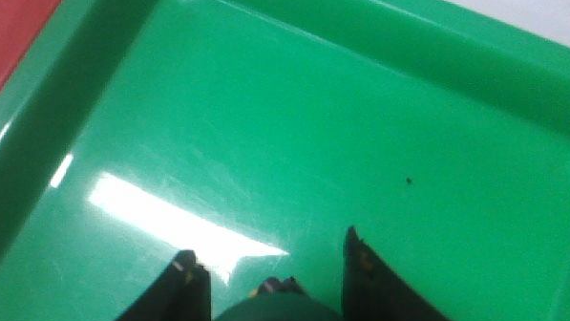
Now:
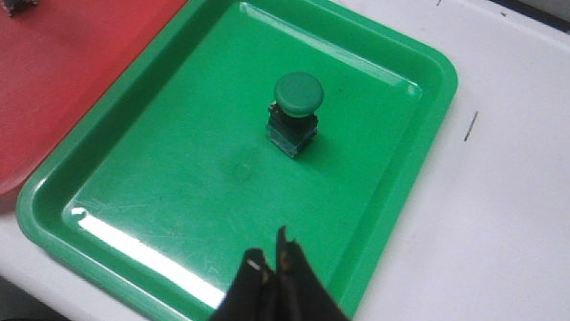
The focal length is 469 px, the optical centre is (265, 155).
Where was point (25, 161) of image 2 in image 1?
out of view
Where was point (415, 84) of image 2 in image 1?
out of view
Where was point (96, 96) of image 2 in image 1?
out of view
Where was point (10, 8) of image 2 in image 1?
out of view
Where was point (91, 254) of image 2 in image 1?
out of view
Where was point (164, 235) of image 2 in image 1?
out of view
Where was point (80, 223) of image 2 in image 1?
out of view
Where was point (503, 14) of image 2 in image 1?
out of view
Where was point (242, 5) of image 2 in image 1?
out of view
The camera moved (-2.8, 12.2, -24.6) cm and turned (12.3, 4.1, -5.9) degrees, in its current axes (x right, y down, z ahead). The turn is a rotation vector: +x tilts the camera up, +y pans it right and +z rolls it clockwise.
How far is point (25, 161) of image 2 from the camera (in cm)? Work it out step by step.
Match in image 1: out of view, so can't triangulate
Depth ≈ 36.2 cm
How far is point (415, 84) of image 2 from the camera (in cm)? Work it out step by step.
Match in image 1: out of view, so can't triangulate
Depth ≈ 45.7 cm
